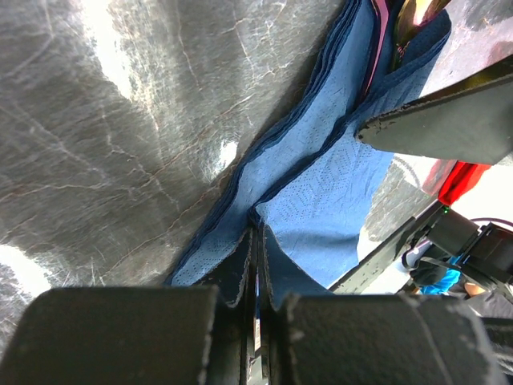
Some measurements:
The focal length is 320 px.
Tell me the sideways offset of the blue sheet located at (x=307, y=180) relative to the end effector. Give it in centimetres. About 2.3 cm right.
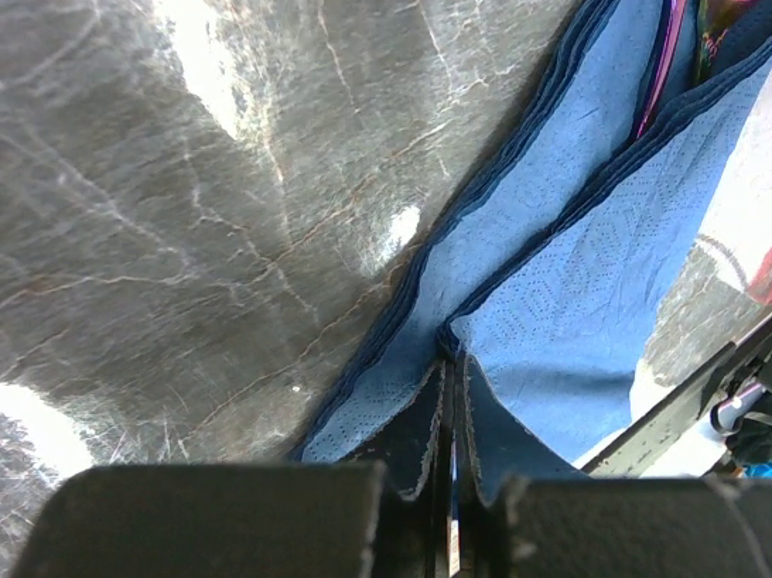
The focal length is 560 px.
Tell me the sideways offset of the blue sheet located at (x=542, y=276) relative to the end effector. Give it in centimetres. About 2.3 cm right.
